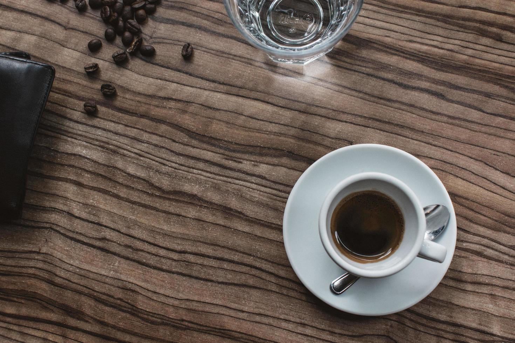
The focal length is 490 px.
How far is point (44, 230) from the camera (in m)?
0.383
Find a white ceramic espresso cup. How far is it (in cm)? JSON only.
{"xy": [407, 239], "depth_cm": 32.1}
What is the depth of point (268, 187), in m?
0.373
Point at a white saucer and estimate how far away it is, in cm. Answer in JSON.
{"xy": [323, 264], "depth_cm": 34.4}
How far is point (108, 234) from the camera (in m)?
0.379
